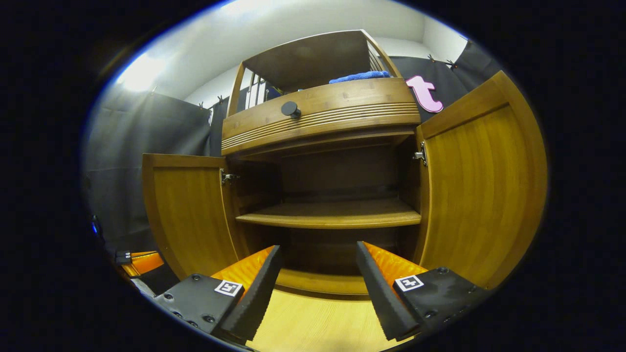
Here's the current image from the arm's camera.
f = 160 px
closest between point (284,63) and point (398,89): point (398,89)
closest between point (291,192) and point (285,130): point (285,130)
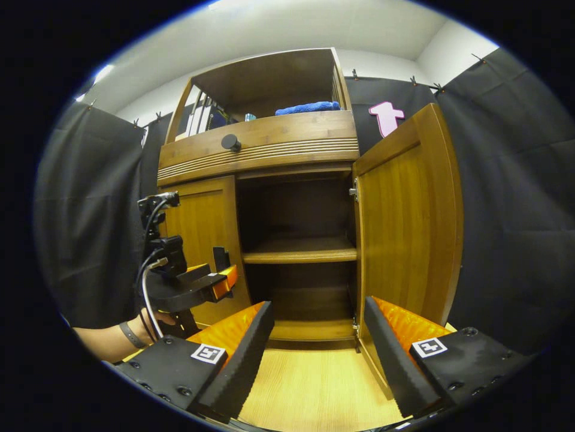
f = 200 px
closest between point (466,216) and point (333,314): point (333,314)
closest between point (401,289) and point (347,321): point (401,289)
